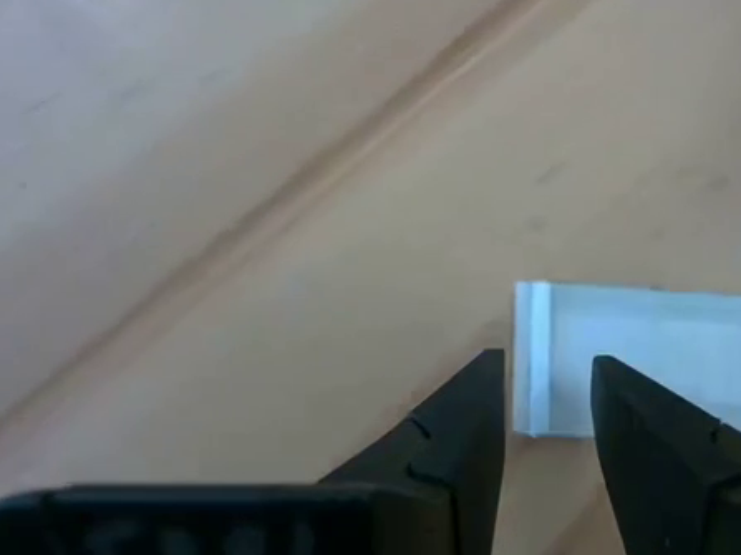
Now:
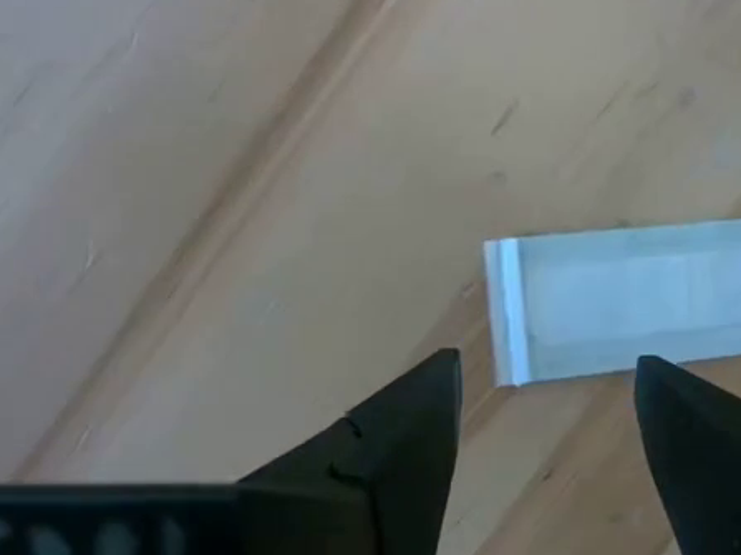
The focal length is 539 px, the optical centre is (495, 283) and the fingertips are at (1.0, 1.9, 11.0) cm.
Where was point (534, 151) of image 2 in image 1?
[574, 207]
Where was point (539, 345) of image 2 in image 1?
[560, 395]
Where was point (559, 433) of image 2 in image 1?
[574, 505]
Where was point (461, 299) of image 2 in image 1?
[482, 336]
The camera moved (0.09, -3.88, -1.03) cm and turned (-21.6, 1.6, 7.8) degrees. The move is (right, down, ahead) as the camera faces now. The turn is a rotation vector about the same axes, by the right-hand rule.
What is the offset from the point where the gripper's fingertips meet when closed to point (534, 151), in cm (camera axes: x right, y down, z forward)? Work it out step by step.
Same point in image 1: (574, 207)
Lens distortion: small
Corrected for the turn = (574, 207) rotated by (21.6, -1.6, -7.8) degrees = (541, -33)
Disparity in y = -33 − 151 = -184 px
Pixels from centre = -33 − 283 = -316 px
Depth = (focal length × move down − pixels from centre × move ahead) / disparity = (539 × (-3.88) − (-316) × (-1.03)) / (-184) = (-2091.32 − 325.48) / (-184) = -2416.8 / (-184) = 13.1 cm
Right of the camera = (x − centre x) × depth / focal length = (534 − 495) × 13.1 / 539 = 0.9 cm
Down from the camera = (y − centre y) × depth / focal length = (151 − 283) × 13.1 / 539 = -3.2 cm
Offset = (right, down, depth) − fingertips = (0.9, -3.2, 13.1) − (1.0, 1.9, 11.0) = (-0.1, -5.1, 2.1) cm
Between the fingers? no
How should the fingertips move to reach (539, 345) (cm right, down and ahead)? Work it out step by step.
Same point in image 1: (560, 395)
Lens distortion: small
Corrected for the turn = (560, 395) rotated by (21.6, -1.6, -7.8) degrees = (545, 181)
Disparity in y = 181 − 345 = -164 px
Pixels from centre = 181 − 283 = -102 px
Depth = (focal length × move down − pixels from centre × move ahead) / disparity = (539 × (-3.88) − (-102) × (-1.03)) / (-164) = (-2091.32 − 105.06) / (-164) = -2196.38 / (-164) = 13.4 cm
Right of the camera = (x − centre x) × depth / focal length = (539 − 495) × 13.4 / 539 = 1.1 cm
Down from the camera = (y − centre y) × depth / focal length = (345 − 283) × 13.4 / 539 = 1.5 cm
Offset = (right, down, depth) − fingertips = (1.1, 1.5, 13.4) − (1.0, 1.9, 11.0) = (0.1, -0.4, 2.4) cm
Between the fingers? no
